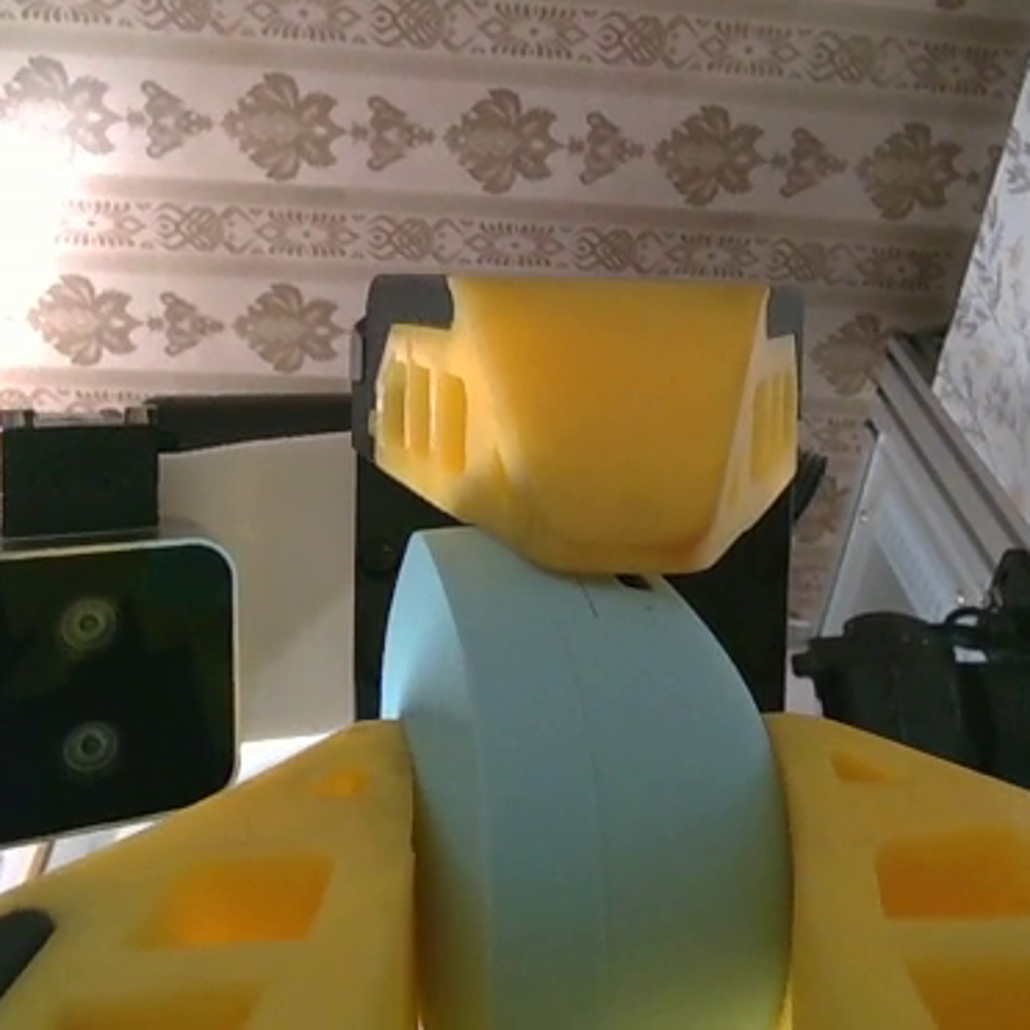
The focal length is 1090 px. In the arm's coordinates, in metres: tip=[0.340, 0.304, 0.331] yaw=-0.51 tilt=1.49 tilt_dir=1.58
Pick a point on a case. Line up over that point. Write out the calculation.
Case: pixel (574, 865)
Spot straight below the gripper: right of the picture
Error right in the picture ≈ 0.018 m (measured parallel to the ground, though from here the point appears left of the landing spot)
Error up in the picture ≈ -0.010 m
Picture right, in the arm's axes = (cos(yaw), sin(yaw)) = (cos(-0.51), sin(-0.51)) = (0.873, -0.488)
Picture up, in the arm's axes = (-sin(yaw), cos(yaw)) = (0.488, 0.873)
Move = error right × picture right + error up × picture up = 0.018 × (0.873, -0.488) + (-0.010) × (0.488, 0.873) = (0.011, -0.018) m
New position = tip + move = (0.340, 0.304) + (0.011, -0.018) = (0.351, 0.286) m
Length of the move = √(0.011² + (-0.018)²) = 0.021 m
Lined up already (within 0.02 m)? 0.021 ≥ 0.02, so no
